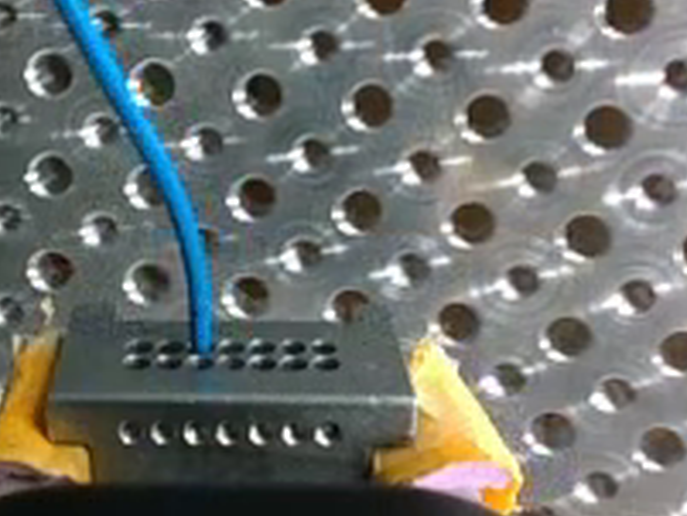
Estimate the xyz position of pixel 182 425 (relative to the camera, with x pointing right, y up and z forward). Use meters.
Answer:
(-0.018, -0.019, 0.116)

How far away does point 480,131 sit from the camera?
189 mm

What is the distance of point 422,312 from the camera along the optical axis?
200mm

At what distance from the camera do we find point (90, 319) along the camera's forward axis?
129 mm

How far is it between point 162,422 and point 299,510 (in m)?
0.038

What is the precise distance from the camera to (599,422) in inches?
8.10

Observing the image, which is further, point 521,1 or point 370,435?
point 521,1

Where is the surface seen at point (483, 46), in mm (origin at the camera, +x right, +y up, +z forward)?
(24, 37, 182)

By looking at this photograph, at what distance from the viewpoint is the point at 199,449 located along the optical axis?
4.61 inches

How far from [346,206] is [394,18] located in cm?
3.6

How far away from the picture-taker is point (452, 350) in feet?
0.665

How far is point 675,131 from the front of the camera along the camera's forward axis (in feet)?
0.609

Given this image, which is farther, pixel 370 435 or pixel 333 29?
pixel 333 29

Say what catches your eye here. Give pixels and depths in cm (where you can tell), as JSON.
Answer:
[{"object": "thin blue cable", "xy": [87, 49]}, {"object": "small grey metal connector block", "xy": [230, 367], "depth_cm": 12.2}, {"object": "perforated metal table", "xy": [596, 134], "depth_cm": 18.7}]

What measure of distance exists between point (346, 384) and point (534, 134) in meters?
0.084

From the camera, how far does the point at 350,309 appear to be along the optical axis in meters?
0.203

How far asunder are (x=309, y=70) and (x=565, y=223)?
0.177 ft
